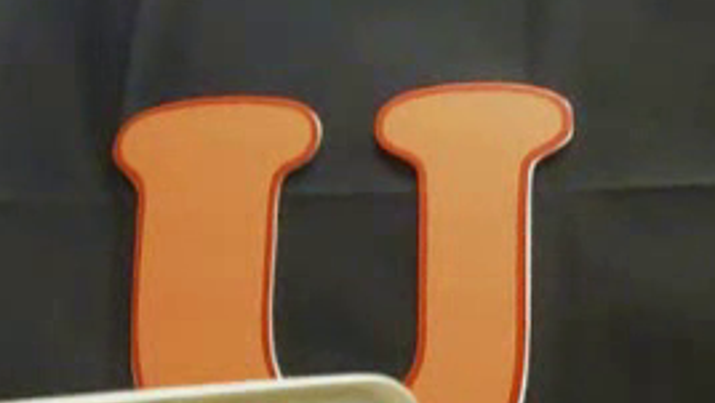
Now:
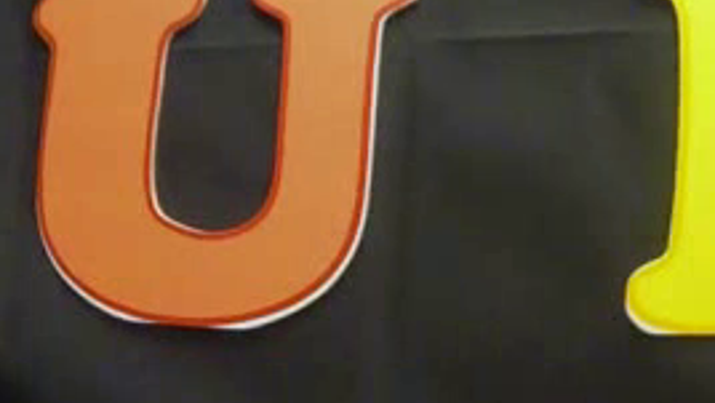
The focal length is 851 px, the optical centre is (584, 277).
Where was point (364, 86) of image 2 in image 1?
[515, 245]
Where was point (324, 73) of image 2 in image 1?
[468, 228]
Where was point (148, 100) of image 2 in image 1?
[260, 253]
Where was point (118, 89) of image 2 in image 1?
[224, 239]
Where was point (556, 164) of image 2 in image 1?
out of view
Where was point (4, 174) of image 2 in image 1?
[90, 328]
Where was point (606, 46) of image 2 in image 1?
out of view
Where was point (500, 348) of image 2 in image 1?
out of view
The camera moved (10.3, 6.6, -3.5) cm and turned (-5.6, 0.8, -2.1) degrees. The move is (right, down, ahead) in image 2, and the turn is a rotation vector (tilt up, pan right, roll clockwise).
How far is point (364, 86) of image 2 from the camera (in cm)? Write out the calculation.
Same point in image 1: (515, 245)
Lens distortion: too large to triangulate
Depth ≈ 54.6 cm
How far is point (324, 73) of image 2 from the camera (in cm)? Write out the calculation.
Same point in image 1: (468, 228)
Lens distortion: too large to triangulate
Depth ≈ 54.7 cm
